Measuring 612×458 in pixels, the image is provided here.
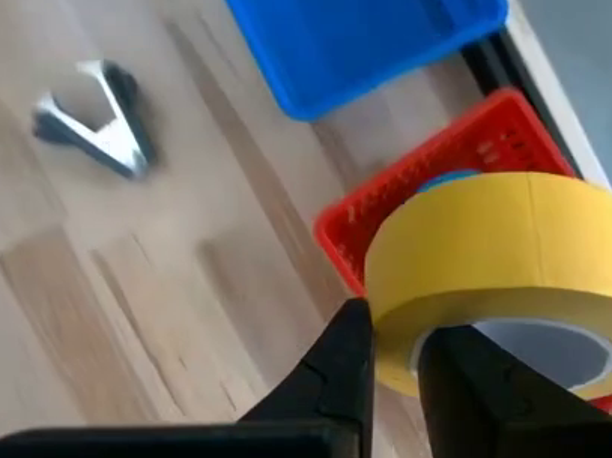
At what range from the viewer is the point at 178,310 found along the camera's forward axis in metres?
0.26

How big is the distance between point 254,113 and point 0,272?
154 millimetres

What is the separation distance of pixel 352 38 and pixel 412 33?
0.03 m

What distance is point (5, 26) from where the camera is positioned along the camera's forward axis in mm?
265

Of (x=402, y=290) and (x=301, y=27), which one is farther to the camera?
(x=301, y=27)

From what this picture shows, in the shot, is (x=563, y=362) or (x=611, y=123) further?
(x=611, y=123)

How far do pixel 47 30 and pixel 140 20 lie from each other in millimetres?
47

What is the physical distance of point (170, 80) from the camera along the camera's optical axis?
0.869 ft

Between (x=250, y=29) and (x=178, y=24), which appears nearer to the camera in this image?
(x=250, y=29)

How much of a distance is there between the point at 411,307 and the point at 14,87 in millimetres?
261

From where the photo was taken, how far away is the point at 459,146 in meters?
0.21

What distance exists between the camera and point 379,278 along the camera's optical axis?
3.71 inches

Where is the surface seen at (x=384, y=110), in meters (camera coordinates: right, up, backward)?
(0.043, 0.065, -0.264)

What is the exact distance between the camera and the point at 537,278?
75 millimetres

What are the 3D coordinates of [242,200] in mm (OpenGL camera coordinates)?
(-33, 15, -264)

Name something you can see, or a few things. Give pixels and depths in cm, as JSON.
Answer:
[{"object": "yellow tape roll", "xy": [512, 277], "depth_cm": 7.6}]

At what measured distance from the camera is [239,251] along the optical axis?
264 millimetres

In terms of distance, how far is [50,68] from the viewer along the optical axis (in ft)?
0.87
